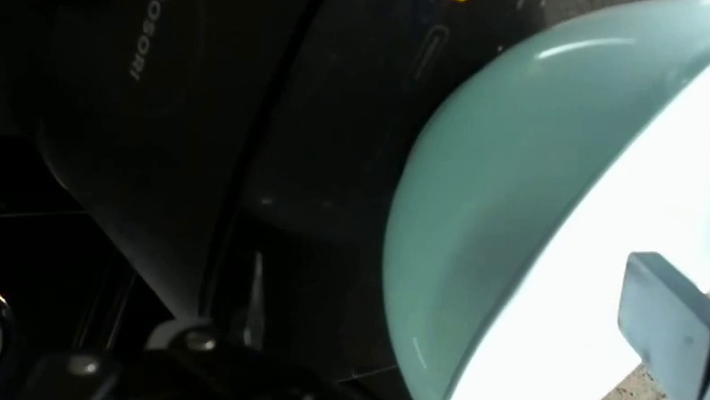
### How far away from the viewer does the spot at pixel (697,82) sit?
approximately 0.148 m

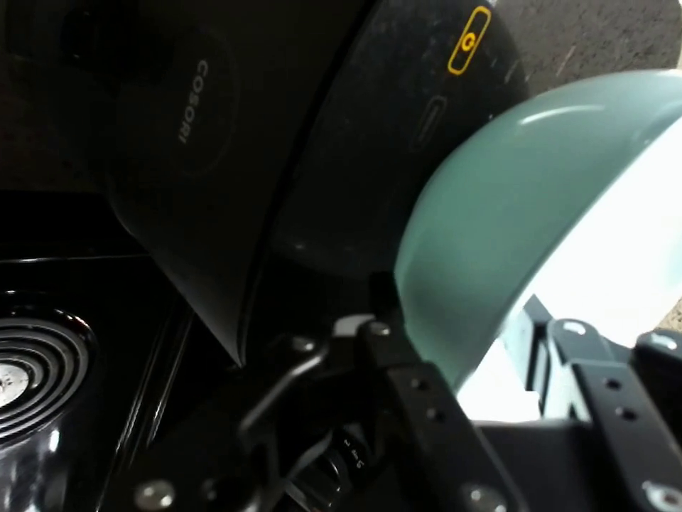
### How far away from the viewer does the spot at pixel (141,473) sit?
approximately 0.083 m

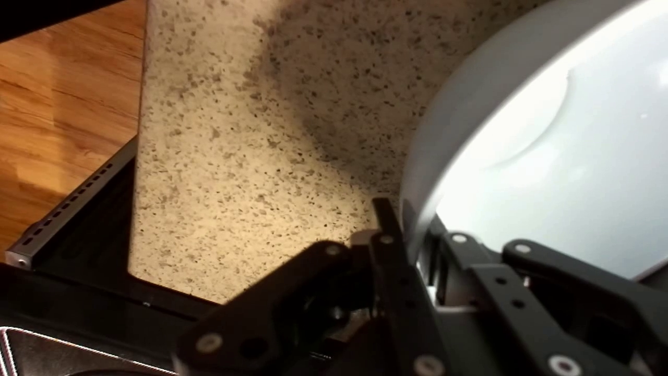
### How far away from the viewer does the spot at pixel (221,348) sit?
approximately 0.082 m

